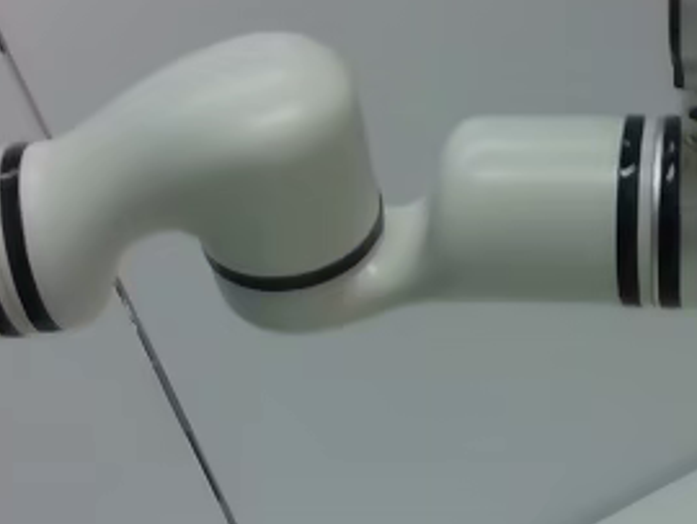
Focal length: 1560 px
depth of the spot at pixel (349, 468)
0.952 meters from the camera.
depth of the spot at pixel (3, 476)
0.904 meters from the camera.
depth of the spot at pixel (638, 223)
0.464 meters from the camera.
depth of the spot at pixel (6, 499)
0.904 meters from the camera.
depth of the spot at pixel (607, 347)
0.991 meters from the camera.
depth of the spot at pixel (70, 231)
0.493 meters from the camera.
